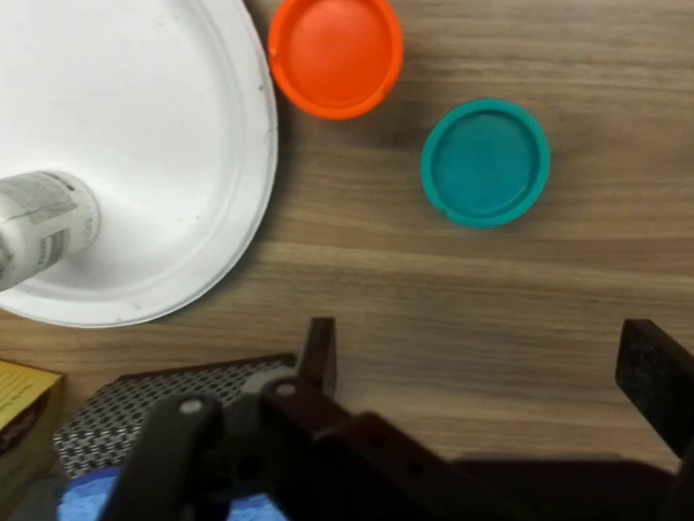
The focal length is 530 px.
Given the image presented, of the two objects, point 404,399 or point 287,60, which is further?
point 404,399

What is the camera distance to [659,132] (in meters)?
0.246

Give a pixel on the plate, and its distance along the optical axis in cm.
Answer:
[160, 108], 27.0 cm

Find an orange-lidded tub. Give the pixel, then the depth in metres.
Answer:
[335, 58], 0.205 metres

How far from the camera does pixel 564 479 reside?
3.49 inches

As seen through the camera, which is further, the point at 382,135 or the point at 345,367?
the point at 345,367

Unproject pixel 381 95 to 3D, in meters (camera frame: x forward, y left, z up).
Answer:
(0.204, -0.013, 0.064)

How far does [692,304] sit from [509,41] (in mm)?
167

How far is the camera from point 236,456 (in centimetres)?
11.2

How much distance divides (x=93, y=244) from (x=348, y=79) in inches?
6.99

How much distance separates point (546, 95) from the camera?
247mm

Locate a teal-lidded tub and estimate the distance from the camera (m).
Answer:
(484, 163), 0.212 m

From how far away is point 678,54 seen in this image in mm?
234

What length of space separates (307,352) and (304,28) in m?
0.131

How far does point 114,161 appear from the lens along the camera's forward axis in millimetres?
283

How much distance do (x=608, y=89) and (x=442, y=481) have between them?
0.742 feet

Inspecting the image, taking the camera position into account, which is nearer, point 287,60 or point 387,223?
point 287,60

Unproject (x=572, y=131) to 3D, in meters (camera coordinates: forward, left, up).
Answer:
(0.251, -0.109, 0.062)

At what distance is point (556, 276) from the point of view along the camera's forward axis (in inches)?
10.83

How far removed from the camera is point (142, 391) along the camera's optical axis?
0.956ft
